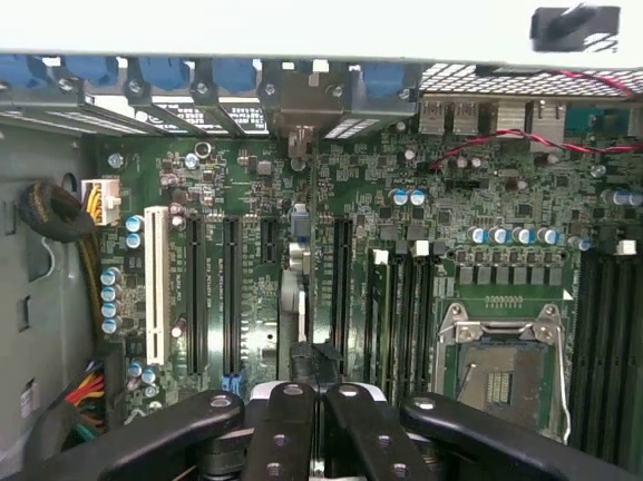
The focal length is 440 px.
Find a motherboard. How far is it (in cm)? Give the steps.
Location: (438, 258)
Opposite edges: (101, 258), (581, 282)
Size in the image = √((581 - 101)² + (282 - 258)²) = 481 px
Real size ≈ 27.6 cm
Distance = focal length × real size / size in the image = 440 × 27.6 / 481 = 25.2 cm
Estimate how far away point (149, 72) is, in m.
0.120
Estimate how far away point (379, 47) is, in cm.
9.2
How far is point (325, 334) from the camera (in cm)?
25.0
